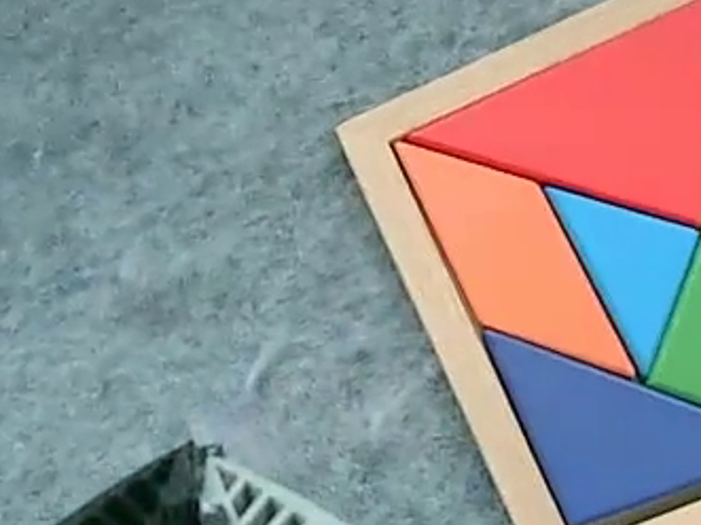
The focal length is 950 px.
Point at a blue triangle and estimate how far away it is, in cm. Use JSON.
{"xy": [638, 255], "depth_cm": 20.9}
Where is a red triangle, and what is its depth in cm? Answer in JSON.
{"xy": [627, 123], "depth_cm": 21.5}
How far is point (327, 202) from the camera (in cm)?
23.9
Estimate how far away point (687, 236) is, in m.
0.207
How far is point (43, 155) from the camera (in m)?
0.259
